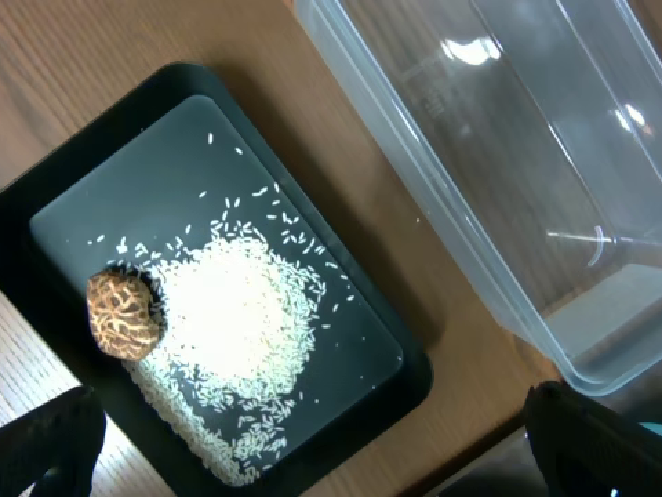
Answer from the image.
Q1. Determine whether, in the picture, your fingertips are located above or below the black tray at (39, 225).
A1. below

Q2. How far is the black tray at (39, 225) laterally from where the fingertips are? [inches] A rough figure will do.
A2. left: 8in

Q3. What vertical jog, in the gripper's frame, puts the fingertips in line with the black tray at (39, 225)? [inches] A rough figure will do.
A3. down: 2in

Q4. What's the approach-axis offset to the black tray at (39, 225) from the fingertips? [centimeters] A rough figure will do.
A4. 22cm

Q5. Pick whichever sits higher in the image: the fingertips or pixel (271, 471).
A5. the fingertips

